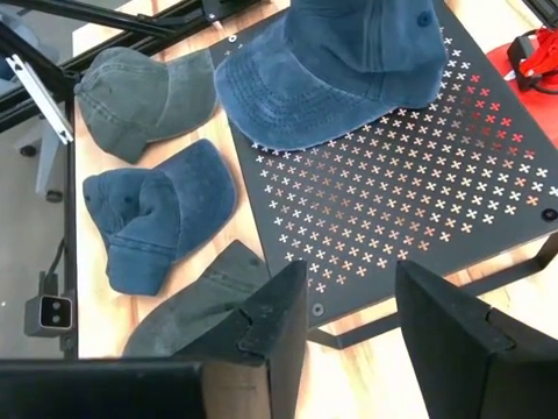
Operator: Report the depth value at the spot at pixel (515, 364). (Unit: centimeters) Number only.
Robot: 4.9
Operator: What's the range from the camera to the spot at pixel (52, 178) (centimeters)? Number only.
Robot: 209.7
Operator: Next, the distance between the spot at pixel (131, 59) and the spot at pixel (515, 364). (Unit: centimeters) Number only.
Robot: 65.9
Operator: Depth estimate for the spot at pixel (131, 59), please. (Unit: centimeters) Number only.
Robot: 60.2
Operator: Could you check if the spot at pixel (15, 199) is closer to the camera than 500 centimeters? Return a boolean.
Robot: True
